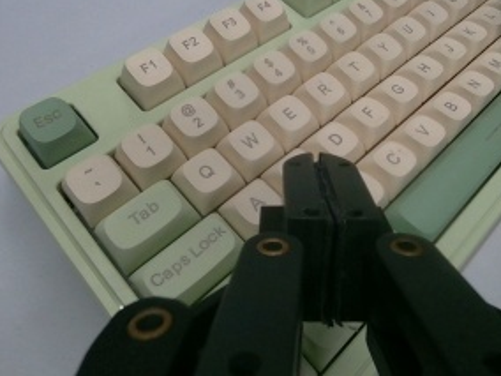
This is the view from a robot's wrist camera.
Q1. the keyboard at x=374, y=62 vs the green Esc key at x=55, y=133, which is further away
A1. Looks like the keyboard.

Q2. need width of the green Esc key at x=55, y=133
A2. About 1.8 cm across.

